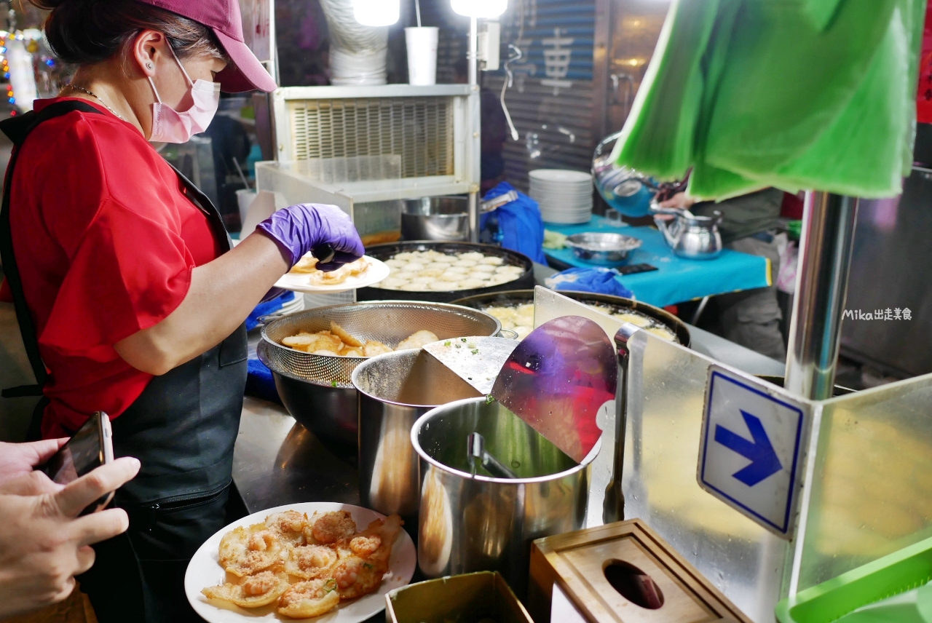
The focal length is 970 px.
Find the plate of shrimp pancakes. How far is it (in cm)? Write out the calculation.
Position in the image: (300, 565)
Edge pixels: (185, 579), (413, 552)
Apparent size = sqrt((413 - 185)^2 + (579 - 552)^2) = 230 px
True size: about 25.2 cm
Depth = focal length * true size / apparent size = 970 * 25.2 / 230 = 106.3 cm
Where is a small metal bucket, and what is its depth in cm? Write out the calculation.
Position in the image: (488, 500)
Edge pixels: (435, 409), (525, 593)
Apparent size = sqrt((525 - 435)^2 + (593 - 409)^2) = 205 px
True size: about 20.2 cm
Depth = focal length * true size / apparent size = 970 * 20.2 / 205 = 95.6 cm
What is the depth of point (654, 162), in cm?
81.9
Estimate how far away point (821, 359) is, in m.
0.810
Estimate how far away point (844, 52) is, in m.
0.741
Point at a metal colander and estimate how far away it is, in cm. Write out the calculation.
Position in the image: (363, 329)
Edge pixels: (257, 353), (494, 317)
Apparent size = sqrt((494 - 257)^2 + (353 - 317)^2) = 240 px
True size: about 38.4 cm
Depth = focal length * true size / apparent size = 970 * 38.4 / 240 = 155.2 cm
